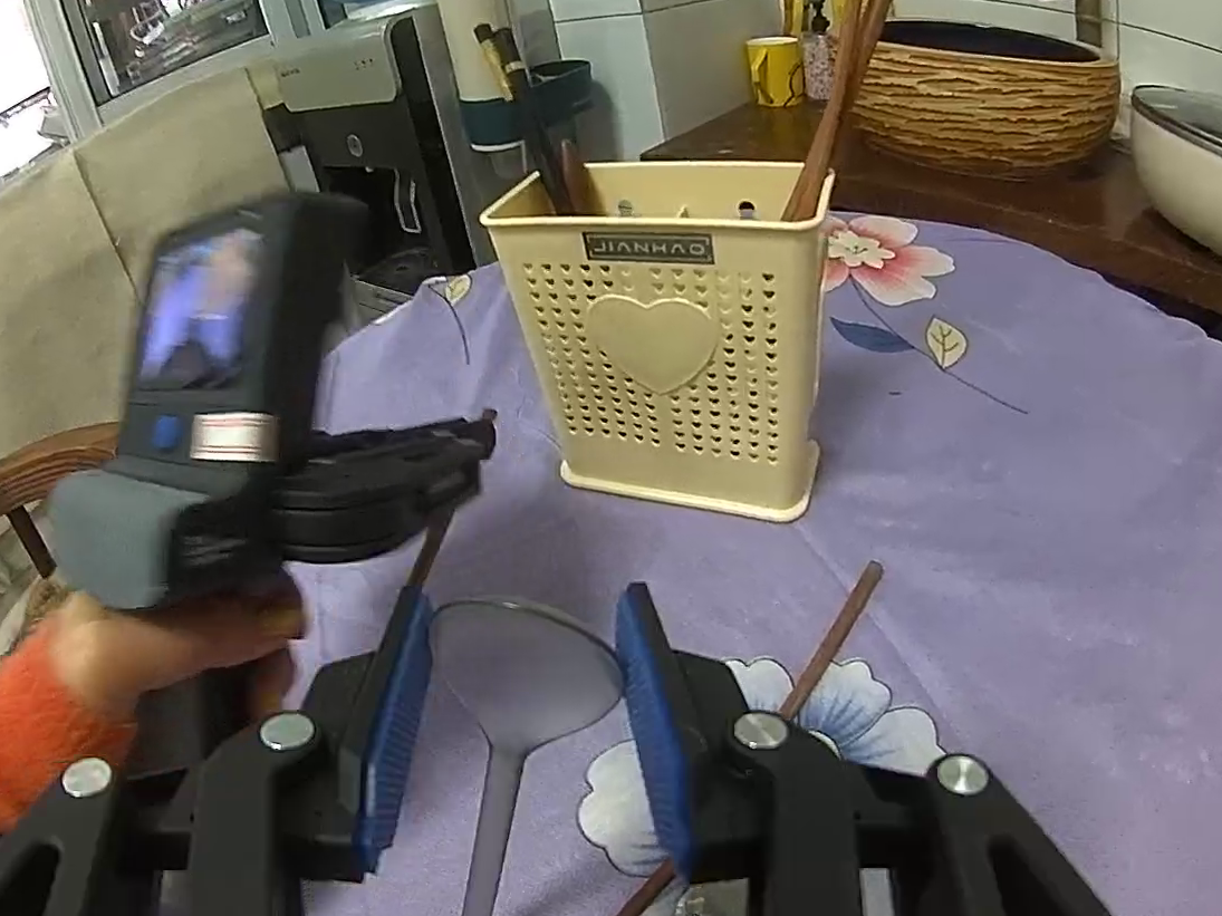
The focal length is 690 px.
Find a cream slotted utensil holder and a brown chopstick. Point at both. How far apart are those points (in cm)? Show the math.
Cream slotted utensil holder: pixel (669, 321), depth ~ 27.2 cm
Brown chopstick: pixel (650, 890), depth ~ 19.4 cm
Difference in the image plane ~ 20.2 cm
Depth difference = 27.2 - 19.4 = 7.8 cm
Straight-line distance = sqrt(difference in the image plane**2 + depth difference**2) = sqrt(20.2**2 + 7.8**2) = 21.7 cm
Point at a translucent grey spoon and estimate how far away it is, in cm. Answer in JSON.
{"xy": [526, 668], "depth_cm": 13.2}
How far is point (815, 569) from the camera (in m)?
0.288
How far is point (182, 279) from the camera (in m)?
0.187
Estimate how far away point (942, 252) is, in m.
0.476
